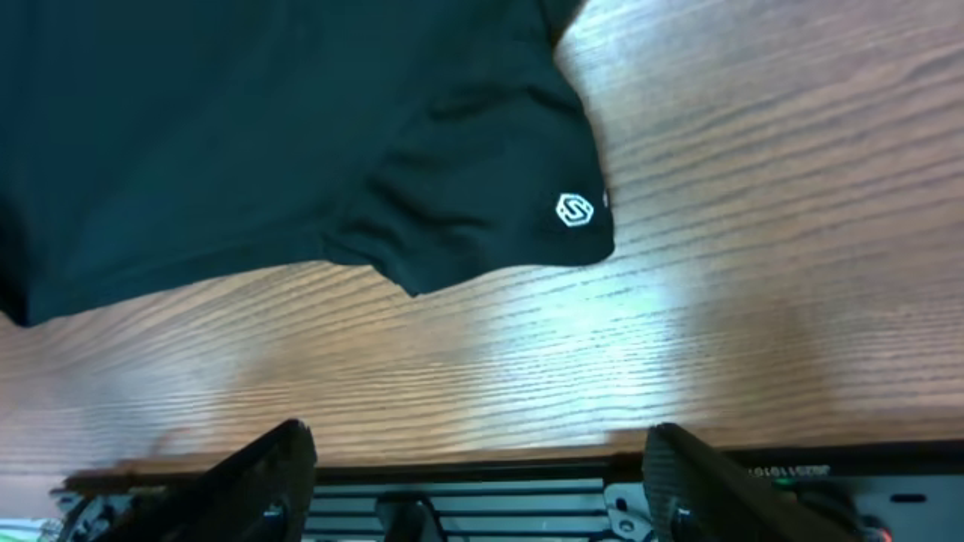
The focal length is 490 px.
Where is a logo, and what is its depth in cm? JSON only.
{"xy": [574, 210], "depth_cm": 24.6}
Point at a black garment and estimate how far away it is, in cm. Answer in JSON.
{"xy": [243, 134], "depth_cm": 29.1}
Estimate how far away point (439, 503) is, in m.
0.358
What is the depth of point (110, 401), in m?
0.436
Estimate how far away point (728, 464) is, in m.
0.073
